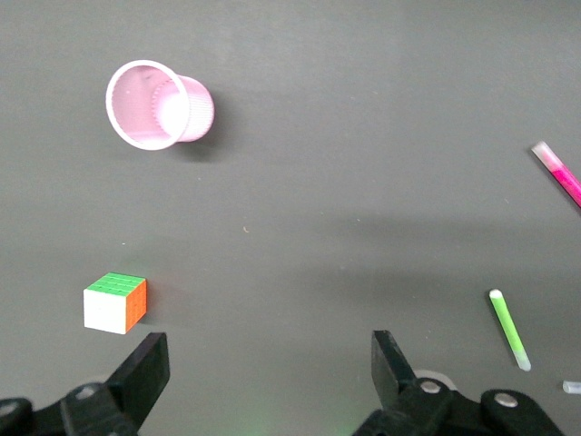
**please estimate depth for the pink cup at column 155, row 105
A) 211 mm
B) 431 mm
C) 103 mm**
B)

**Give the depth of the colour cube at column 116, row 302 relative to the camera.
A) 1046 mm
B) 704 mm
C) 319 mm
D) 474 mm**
D)

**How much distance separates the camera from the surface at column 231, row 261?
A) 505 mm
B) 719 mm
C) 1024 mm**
A)

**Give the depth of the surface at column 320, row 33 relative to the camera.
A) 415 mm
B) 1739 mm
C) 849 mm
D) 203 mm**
A)

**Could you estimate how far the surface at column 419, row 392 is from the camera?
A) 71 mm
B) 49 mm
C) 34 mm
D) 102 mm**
D)

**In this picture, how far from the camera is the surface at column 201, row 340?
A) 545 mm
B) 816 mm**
A)

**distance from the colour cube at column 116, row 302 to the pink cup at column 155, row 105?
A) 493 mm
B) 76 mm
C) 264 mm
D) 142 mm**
C)

